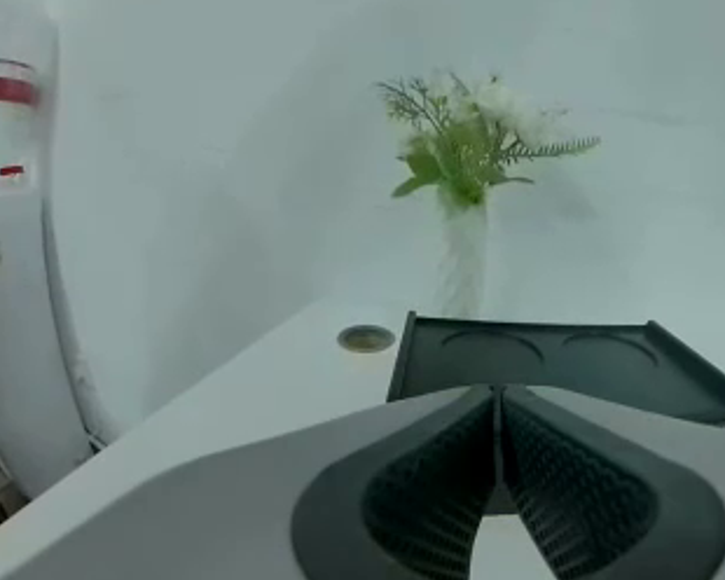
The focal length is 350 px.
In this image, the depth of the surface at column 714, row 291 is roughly 0.322 metres.
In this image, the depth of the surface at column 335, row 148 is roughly 0.485 metres.
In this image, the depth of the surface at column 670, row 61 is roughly 0.264 metres.
